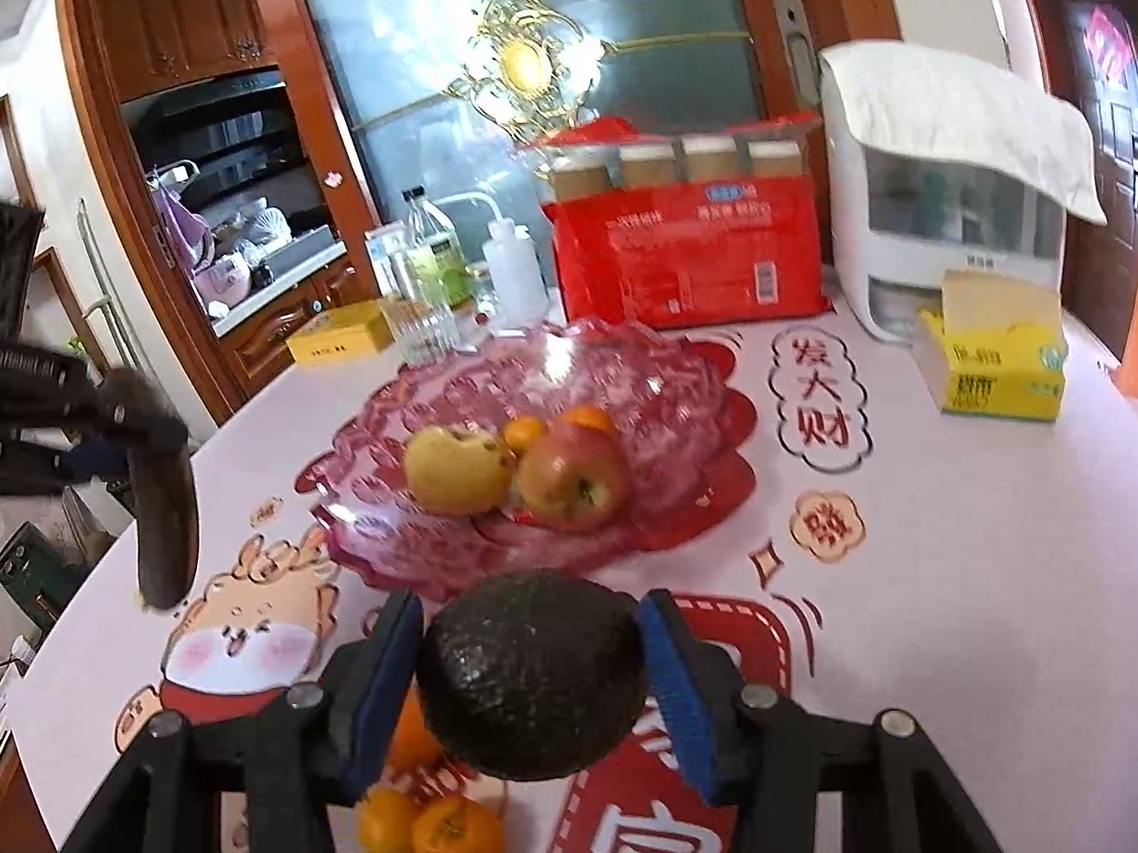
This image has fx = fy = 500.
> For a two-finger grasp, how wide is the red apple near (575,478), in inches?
2.6 in.
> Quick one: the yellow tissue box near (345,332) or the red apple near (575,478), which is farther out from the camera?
The yellow tissue box.
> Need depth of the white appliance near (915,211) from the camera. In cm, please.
29.5 cm.
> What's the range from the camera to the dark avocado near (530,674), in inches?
3.8 in.
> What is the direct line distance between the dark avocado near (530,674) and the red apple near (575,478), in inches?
7.5 in.
